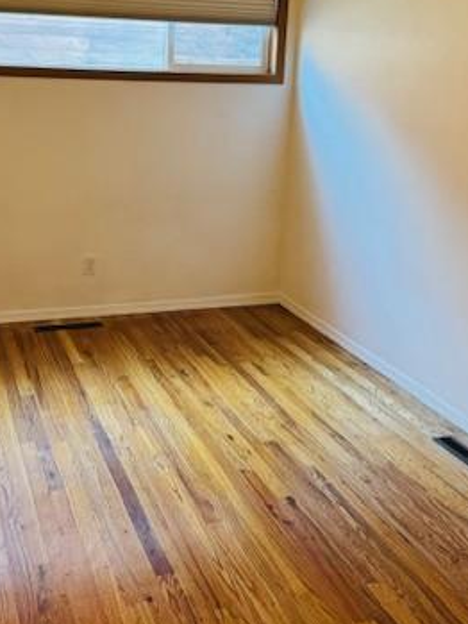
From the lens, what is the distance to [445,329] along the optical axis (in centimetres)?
350

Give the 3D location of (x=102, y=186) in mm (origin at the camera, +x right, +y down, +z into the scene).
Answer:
(-766, -730, 4415)

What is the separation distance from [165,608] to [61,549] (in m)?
0.43

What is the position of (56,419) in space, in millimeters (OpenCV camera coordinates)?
(-768, 459, 3327)

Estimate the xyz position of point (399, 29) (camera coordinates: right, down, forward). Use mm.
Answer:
(788, -1347, 3610)

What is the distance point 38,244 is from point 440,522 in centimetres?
270

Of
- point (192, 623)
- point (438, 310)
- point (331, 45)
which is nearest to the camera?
point (192, 623)

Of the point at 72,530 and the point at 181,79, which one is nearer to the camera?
the point at 72,530

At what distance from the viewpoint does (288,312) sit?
4904 mm

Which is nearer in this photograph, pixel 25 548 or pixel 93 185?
pixel 25 548

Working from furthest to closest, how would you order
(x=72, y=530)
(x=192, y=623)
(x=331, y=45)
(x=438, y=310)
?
(x=331, y=45)
(x=438, y=310)
(x=72, y=530)
(x=192, y=623)

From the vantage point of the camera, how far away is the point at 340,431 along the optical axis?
11.1 feet

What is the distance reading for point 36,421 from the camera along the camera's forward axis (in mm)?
3302

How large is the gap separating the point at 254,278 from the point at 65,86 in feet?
5.55

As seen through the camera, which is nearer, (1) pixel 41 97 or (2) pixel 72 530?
(2) pixel 72 530

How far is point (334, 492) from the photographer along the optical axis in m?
2.89

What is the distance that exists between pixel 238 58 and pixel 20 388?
2.38 meters

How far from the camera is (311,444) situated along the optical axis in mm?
3246

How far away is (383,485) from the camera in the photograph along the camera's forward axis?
2953 millimetres

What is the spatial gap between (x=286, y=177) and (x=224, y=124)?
540 mm

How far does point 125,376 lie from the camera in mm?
3815

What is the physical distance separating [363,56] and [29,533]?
281 centimetres

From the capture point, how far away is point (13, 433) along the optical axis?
125 inches
